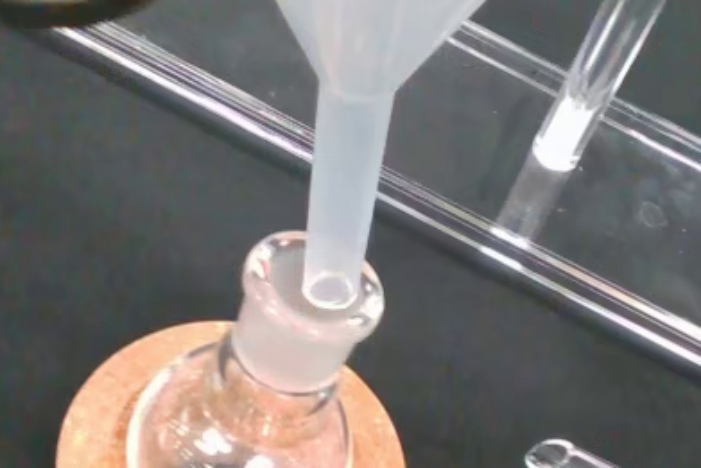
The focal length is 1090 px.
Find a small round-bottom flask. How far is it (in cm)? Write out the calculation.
Pixel: (237, 433)
Opposite edges: (177, 359), (350, 443)
Size in pixels = √((350 - 177)² + (443 - 359)²) = 192 px
Actual size ≈ 4.2 cm
Distance = focal length × actual size / size in pixels = 1090 × 4.2 / 192 = 23.8 cm
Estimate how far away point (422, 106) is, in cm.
37.5
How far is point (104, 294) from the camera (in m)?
0.297
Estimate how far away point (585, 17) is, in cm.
44.1
